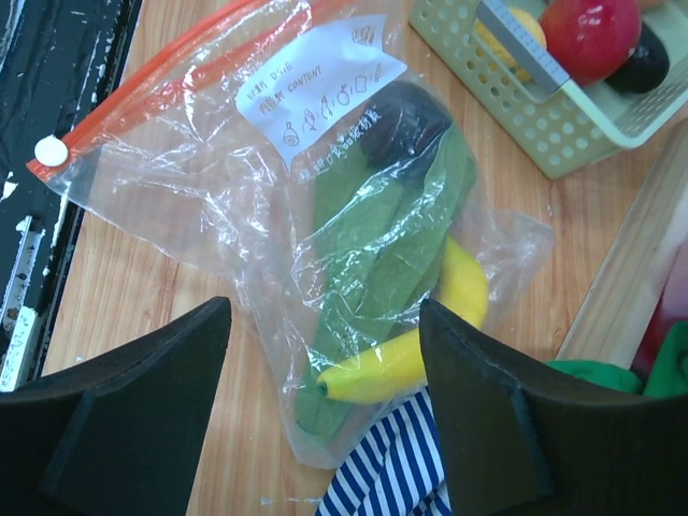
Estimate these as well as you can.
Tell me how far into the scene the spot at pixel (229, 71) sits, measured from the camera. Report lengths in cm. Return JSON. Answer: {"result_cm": 24.4}
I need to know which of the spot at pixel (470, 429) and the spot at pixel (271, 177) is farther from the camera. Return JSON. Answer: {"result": "spot at pixel (271, 177)"}
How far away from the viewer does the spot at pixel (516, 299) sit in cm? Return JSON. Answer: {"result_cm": 31.2}
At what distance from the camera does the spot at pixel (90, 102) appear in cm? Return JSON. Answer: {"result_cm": 29.8}
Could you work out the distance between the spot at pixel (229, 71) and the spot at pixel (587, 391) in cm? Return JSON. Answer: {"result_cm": 24.3}
